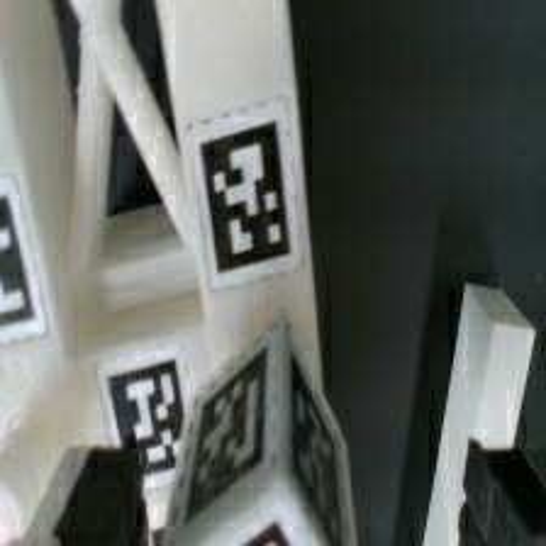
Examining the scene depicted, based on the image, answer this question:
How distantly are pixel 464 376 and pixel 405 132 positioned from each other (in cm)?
8.0

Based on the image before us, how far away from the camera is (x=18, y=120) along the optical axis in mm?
99

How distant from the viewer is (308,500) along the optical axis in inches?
2.87

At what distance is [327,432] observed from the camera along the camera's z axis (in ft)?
0.295

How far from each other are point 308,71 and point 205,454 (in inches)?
5.36

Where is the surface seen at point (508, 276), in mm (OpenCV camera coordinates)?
(126, 3, 211)

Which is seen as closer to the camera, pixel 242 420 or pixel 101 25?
pixel 242 420

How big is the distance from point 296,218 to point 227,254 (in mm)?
19

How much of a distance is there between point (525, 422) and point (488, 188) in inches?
3.43

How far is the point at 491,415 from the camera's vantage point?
192 mm

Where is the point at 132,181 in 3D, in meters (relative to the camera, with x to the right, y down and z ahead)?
(-0.075, -0.025, 0.200)

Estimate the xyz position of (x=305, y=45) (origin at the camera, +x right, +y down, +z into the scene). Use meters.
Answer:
(0.014, -0.061, 0.188)

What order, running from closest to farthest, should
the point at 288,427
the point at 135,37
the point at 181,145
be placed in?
the point at 288,427
the point at 181,145
the point at 135,37

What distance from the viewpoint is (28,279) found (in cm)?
10.4

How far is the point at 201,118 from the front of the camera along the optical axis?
0.097m

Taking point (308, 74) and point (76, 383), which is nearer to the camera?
point (76, 383)

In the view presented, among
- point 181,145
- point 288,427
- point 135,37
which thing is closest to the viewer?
point 288,427

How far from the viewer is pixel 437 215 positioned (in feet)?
0.669

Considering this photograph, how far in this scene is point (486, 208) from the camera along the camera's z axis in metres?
0.203

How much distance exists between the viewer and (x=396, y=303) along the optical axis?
0.700 ft

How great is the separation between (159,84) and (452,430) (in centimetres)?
18.9

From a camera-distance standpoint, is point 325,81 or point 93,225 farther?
point 325,81

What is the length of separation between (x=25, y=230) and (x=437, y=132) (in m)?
0.178
